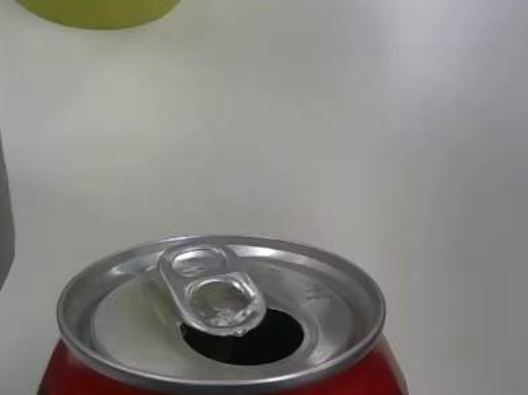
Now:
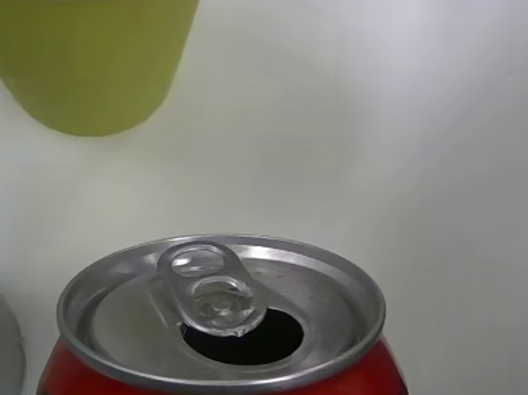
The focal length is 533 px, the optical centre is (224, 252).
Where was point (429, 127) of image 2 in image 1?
[457, 37]
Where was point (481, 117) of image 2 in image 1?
[506, 31]
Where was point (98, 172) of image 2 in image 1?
[106, 59]
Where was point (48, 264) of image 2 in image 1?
[47, 140]
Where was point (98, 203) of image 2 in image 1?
[107, 86]
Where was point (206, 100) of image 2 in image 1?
[220, 7]
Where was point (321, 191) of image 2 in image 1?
[358, 83]
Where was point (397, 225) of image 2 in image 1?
[448, 115]
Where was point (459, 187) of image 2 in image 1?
[504, 85]
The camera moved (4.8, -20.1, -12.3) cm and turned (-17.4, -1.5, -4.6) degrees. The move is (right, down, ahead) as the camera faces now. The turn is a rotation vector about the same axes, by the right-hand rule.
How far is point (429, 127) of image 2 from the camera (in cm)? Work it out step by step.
Match in image 1: (457, 37)
Lens distortion: small
Without the rotation = (457, 37) rotated by (17.4, 1.5, 4.6) degrees = (549, -164)
Shift in y = -164 − 127 = -291 px
Pixels from centre = -164 − 252 = -416 px
Depth = (focal length × move down − pixels from centre × move ahead) / shift = (533 × (-20.1) − (-416) × (-12.3)) / (-291) = (-10713.3 − 5116.8) / (-291) = -15830.1 / (-291) = 54.4 cm
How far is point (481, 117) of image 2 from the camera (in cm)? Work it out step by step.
Match in image 1: (506, 31)
Lens distortion: small
Without the rotation = (506, 31) rotated by (17.4, 1.5, 4.6) degrees = (610, -168)
Shift in y = -168 − 117 = -285 px
Pixels from centre = -168 − 252 = -420 px
Depth = (focal length × move down − pixels from centre × move ahead) / shift = (533 × (-20.1) − (-420) × (-12.3)) / (-285) = (-10713.3 − 5166) / (-285) = -15879.3 / (-285) = 55.7 cm
